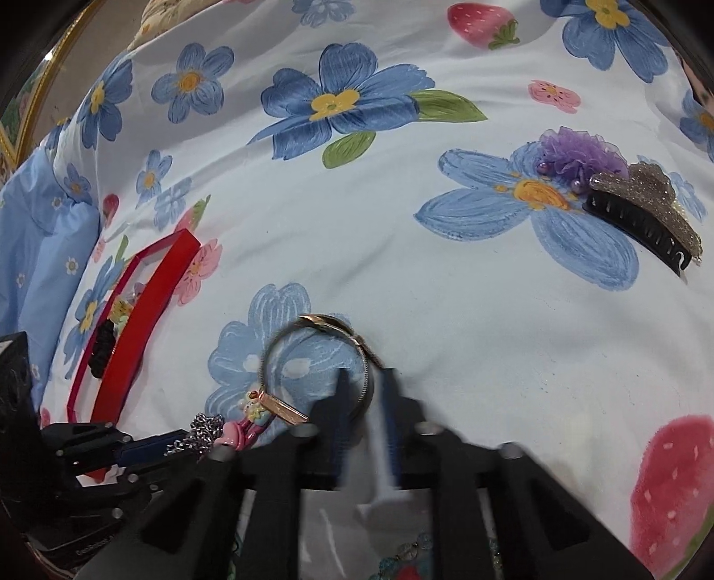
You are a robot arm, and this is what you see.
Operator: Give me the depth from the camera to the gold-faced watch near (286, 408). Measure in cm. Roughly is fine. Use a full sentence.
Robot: Along the camera's viewing axis, the gold-faced watch near (286, 408) is 11 cm out.
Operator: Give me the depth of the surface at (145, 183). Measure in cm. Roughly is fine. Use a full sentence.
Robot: Along the camera's viewing axis, the surface at (145, 183) is 42 cm out.
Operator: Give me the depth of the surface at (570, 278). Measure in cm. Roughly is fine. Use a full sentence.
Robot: Along the camera's viewing axis, the surface at (570, 278) is 11 cm out.
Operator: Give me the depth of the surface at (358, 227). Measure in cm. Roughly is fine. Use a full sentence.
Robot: Along the camera's viewing axis, the surface at (358, 227) is 18 cm out.
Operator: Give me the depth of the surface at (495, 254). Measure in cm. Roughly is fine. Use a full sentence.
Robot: Along the camera's viewing axis, the surface at (495, 254) is 13 cm out.
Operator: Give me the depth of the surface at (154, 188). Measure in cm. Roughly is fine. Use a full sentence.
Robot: Along the camera's viewing axis, the surface at (154, 188) is 41 cm out.
